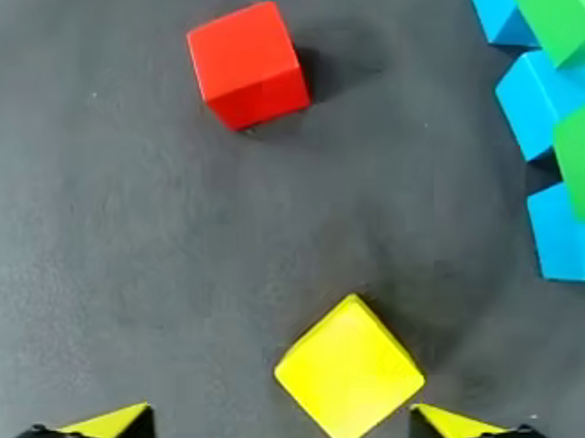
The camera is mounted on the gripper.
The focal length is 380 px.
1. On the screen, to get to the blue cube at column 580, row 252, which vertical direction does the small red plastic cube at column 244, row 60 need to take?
Down
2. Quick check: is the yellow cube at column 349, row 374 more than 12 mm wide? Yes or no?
Yes
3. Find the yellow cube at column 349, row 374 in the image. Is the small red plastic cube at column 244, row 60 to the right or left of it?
Left
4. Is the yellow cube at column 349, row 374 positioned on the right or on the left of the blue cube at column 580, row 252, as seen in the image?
Left
